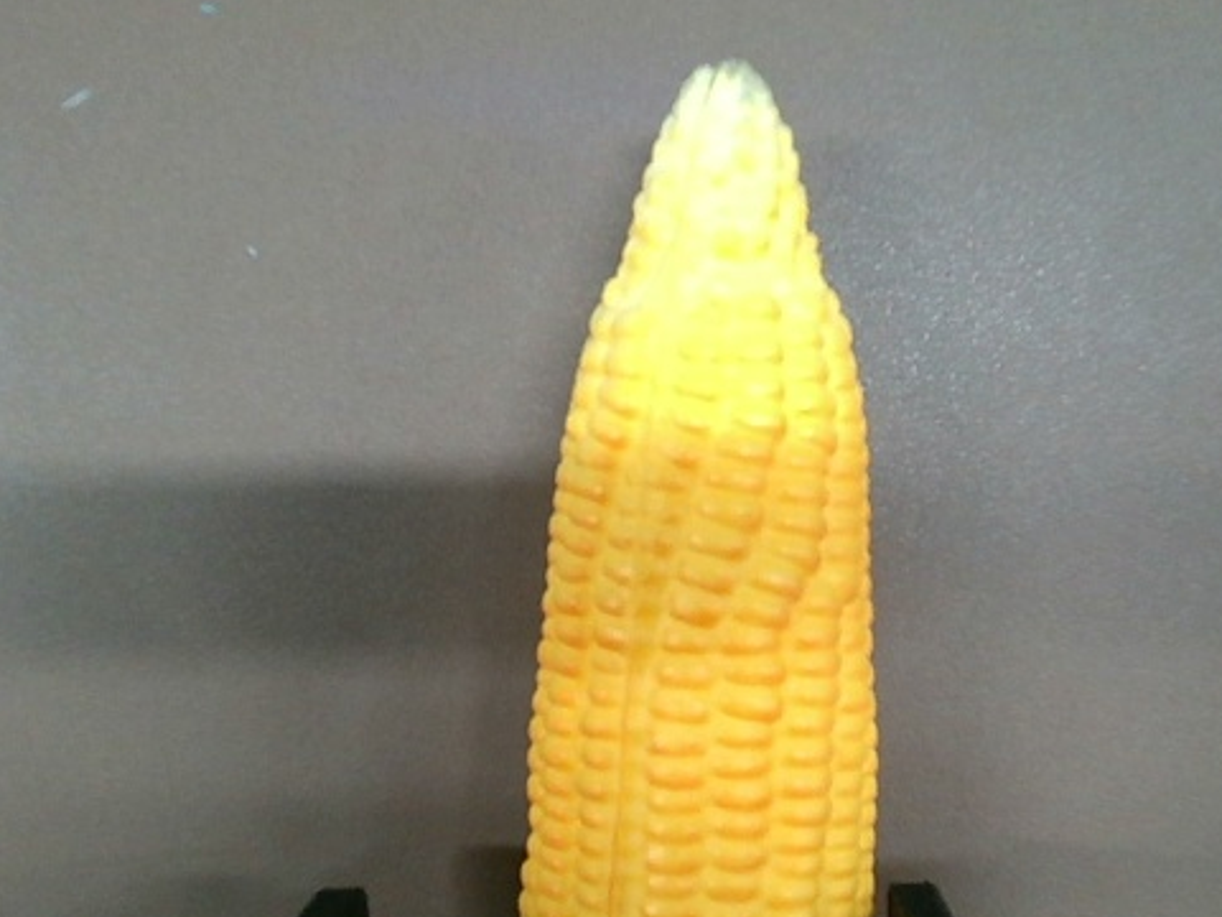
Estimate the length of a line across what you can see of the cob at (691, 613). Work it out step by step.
True size ≈ 4.3 cm
Opposite edges: (544, 608), (872, 620)
Size in pixels = √((872 - 544)² + (620 - 608)²) = 328 px
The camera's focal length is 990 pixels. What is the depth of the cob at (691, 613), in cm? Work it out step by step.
Depth = focal length · true size / size in pixels = 990 · 4.3 / 328 = 13.0 cm
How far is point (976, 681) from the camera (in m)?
0.160
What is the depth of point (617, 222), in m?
0.152
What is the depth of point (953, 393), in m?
0.155
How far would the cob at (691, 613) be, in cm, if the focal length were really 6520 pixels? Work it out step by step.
Depth = focal length · true size / size in pixels = 6520 · 4.3 / 328 = 85.5 cm
